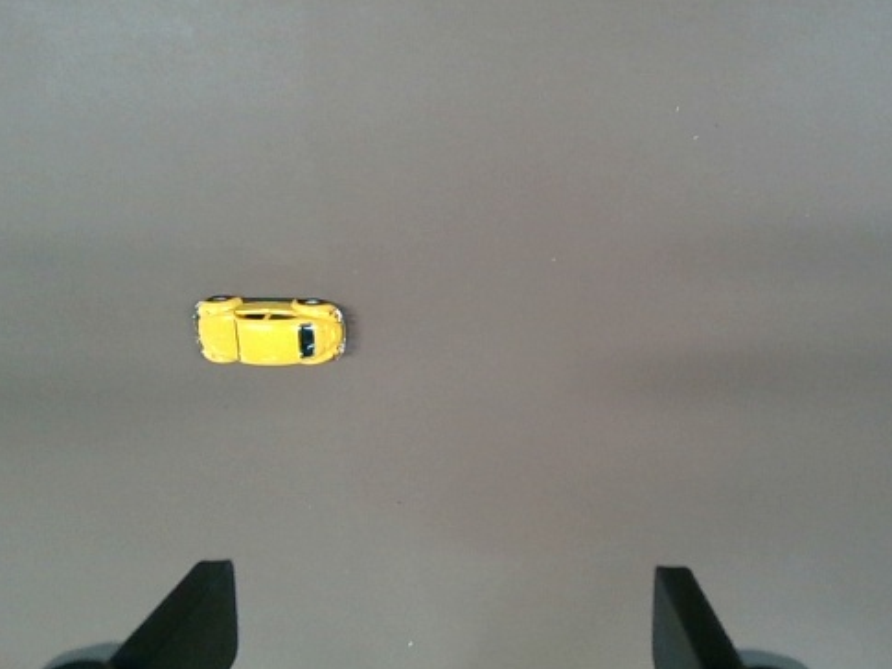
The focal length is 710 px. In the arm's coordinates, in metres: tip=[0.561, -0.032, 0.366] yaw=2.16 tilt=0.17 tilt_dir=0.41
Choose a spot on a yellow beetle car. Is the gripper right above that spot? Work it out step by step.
Yellow beetle car: at (241, 329)
Going straight down, the gripper lands at: (492, 262)
Offset right in the picture ≈ -0.178 m
Offset up in the picture ≈ -0.041 m
Picture right, in the arm's axes = (cos(yaw), sin(yaw)) = (cos(2.16), sin(2.16)) = (-0.556, 0.831)
Picture up, in the arm's axes = (-sin(yaw), cos(yaw)) = (-0.831, -0.556)
Move = offset right * picture right + offset up * picture up = -0.178 * (-0.556, 0.831) + (-0.041) * (-0.831, -0.556) = (0.133, -0.125) m
Target = tip + move = (0.561, -0.032) + (0.133, -0.125) = (0.694, -0.157) m
Length of the move = sqrt(0.133^2 + (-0.125)^2) = 0.183 m
Lined up (within 0.02 m)? 0.183 >= 0.02, so no
